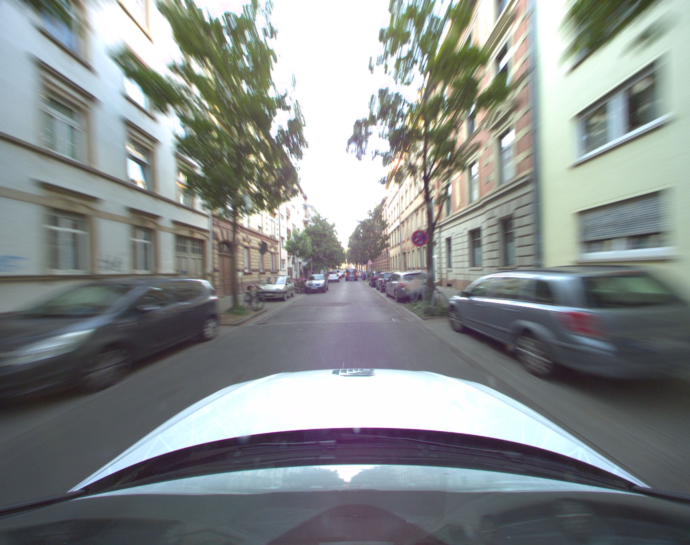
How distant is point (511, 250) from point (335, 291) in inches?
470

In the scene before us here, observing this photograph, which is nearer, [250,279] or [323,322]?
[323,322]

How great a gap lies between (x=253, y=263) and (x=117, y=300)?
18449 mm

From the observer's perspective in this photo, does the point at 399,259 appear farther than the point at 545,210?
Yes

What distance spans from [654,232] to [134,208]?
52.2 feet

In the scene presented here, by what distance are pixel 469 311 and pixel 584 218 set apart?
5.28 m

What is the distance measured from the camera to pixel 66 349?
3.32 metres

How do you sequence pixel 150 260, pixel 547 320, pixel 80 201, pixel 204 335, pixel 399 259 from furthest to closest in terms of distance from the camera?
pixel 399 259, pixel 150 260, pixel 80 201, pixel 204 335, pixel 547 320

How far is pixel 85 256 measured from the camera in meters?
8.24

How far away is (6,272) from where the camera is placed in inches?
244

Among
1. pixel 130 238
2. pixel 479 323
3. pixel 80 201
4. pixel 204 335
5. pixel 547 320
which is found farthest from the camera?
pixel 130 238

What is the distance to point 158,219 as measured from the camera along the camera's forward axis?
11138mm

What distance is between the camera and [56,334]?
3.32m

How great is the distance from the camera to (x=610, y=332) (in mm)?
2889

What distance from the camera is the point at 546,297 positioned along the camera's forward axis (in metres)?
3.54

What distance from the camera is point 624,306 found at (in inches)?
114

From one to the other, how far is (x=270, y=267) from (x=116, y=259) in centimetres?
1753

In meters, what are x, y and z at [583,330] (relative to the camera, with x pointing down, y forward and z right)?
(0.67, 2.96, 2.69)

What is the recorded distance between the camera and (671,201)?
5370mm

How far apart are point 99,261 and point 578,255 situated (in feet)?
49.6

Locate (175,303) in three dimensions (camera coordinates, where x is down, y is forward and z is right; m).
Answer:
(0.66, 5.29, -3.56)

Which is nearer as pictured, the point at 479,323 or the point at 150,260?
the point at 479,323

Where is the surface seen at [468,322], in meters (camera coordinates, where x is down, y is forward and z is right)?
(1.09, 5.54, 2.56)
